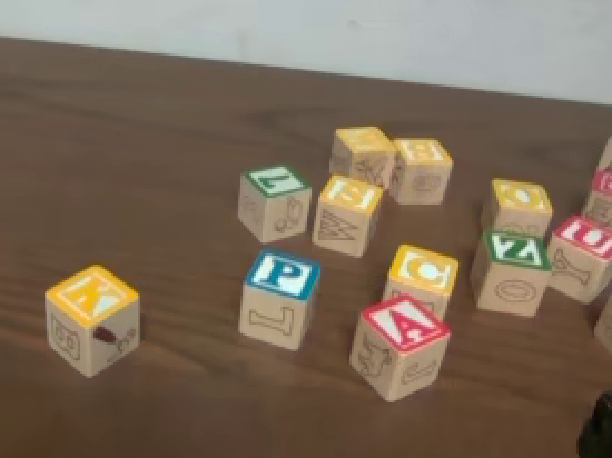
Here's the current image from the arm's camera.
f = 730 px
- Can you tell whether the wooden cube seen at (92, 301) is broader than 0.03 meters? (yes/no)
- yes
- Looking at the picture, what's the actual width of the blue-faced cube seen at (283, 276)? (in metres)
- 0.032 meters
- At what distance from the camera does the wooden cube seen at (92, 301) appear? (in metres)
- 0.306 meters
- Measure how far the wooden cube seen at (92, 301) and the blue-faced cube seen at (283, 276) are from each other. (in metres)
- 0.087 meters
